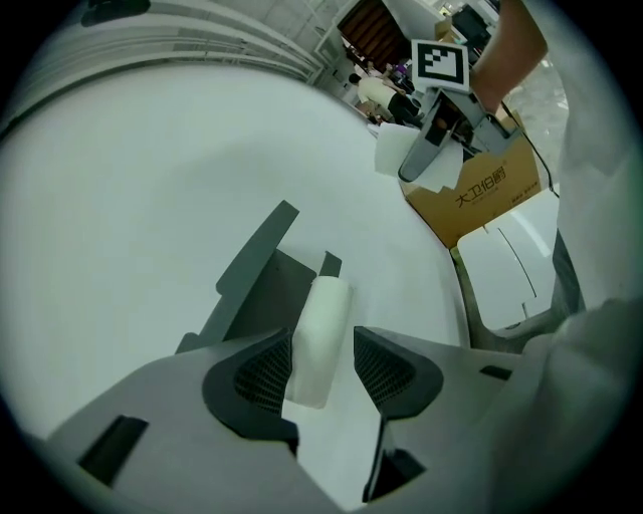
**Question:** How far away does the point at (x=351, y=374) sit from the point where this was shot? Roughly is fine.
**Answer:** Estimated at 19 centimetres.

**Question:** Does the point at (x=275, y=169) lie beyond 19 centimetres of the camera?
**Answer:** Yes

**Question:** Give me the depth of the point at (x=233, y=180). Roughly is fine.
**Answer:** 22 centimetres, roughly.

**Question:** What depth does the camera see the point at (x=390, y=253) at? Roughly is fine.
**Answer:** I'd estimate 40 centimetres.

